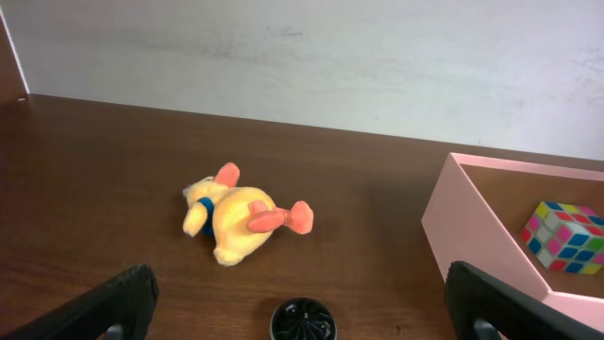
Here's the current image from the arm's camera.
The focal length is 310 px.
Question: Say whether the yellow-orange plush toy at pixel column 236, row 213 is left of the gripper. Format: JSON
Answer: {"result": true}

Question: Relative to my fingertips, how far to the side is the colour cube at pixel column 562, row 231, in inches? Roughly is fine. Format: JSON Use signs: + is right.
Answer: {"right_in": 11}

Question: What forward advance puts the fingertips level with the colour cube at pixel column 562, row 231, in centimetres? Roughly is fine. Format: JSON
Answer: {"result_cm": 20}

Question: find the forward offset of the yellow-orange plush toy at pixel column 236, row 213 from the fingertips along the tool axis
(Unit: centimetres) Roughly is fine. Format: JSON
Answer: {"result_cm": 18}

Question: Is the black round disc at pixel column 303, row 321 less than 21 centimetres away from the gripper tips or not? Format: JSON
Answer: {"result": true}

